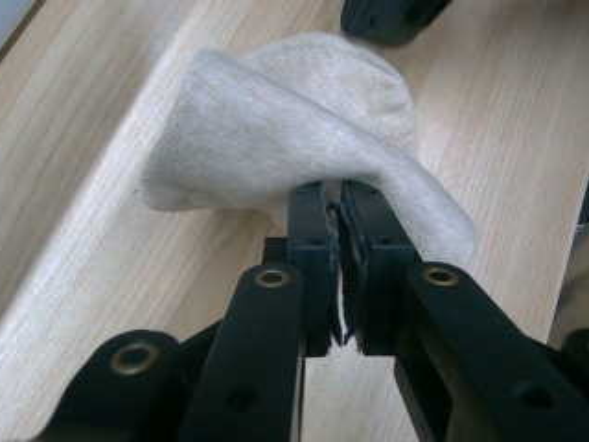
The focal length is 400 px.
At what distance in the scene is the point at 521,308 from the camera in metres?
0.149

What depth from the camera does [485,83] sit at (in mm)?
166

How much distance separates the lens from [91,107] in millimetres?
140

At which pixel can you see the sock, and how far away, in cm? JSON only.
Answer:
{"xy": [282, 129], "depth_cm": 9.1}

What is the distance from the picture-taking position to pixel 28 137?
13.4cm

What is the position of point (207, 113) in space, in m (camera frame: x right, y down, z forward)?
(-0.019, -0.024, 0.088)

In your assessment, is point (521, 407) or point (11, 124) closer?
point (521, 407)

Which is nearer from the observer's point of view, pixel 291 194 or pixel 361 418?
pixel 291 194

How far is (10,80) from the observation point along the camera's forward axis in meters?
0.137

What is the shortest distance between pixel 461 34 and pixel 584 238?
0.144 metres

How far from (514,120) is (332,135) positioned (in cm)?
11.3

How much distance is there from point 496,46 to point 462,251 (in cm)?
12.0

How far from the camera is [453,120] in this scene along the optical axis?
0.160 metres

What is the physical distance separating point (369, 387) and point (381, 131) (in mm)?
85

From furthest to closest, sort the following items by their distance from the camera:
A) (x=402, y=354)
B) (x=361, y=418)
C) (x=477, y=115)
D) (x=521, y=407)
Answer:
1. (x=477, y=115)
2. (x=361, y=418)
3. (x=402, y=354)
4. (x=521, y=407)

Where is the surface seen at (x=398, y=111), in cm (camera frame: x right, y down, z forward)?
(3.1, -3.2, 11.7)

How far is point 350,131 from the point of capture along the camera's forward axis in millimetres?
93

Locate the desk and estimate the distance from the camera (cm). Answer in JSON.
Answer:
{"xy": [52, 231], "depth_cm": 13.0}

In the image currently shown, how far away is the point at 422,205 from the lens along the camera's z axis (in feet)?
0.312
